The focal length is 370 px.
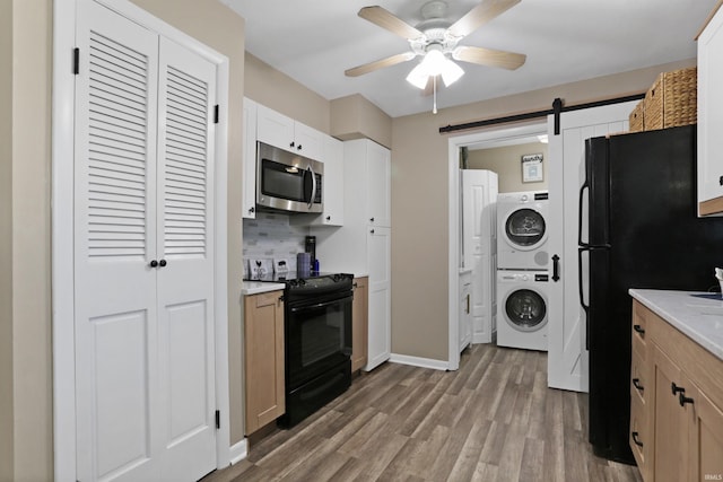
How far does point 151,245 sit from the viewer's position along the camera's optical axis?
1633mm

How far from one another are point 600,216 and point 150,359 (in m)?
2.34

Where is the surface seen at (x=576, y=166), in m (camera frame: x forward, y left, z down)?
(2.97, -1.73, -0.60)

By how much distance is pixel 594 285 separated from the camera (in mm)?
2025

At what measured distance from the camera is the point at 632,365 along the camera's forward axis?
1922 millimetres

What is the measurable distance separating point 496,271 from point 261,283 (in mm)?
3100

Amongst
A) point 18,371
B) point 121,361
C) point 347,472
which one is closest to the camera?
point 18,371

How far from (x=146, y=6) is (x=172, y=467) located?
206 cm

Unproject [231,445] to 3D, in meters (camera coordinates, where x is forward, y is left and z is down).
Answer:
(2.01, 0.71, 1.11)

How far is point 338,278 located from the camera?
2.91 meters

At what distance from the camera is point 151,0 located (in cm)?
162

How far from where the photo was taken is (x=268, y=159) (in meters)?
2.58

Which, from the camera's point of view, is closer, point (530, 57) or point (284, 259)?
point (530, 57)

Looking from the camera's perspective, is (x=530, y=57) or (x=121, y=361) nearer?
(x=121, y=361)

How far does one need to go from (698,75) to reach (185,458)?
9.99 ft

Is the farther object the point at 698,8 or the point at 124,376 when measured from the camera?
the point at 698,8

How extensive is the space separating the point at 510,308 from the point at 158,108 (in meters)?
3.87

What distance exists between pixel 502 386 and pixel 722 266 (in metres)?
1.79

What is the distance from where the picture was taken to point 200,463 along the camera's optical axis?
1.84m

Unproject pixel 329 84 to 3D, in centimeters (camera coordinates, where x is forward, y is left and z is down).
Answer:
(301, 26, -128)

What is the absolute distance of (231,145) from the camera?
2035 millimetres

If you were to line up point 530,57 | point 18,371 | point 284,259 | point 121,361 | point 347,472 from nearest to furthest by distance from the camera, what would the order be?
point 18,371, point 121,361, point 347,472, point 530,57, point 284,259

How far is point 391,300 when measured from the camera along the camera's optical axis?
376 centimetres
